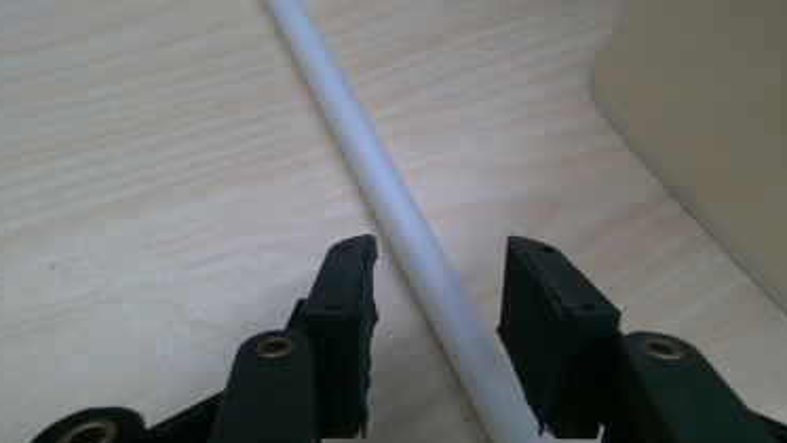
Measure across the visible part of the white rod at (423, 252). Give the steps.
Physical span ~ 1.2 cm
Endpoints: (401, 265), (438, 245)
Span in the image = sqrt((438 - 401)**2 + (265 - 245)**2) = 42 px
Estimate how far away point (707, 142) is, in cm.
13.1
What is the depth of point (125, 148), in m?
0.144
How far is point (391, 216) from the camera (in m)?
0.134
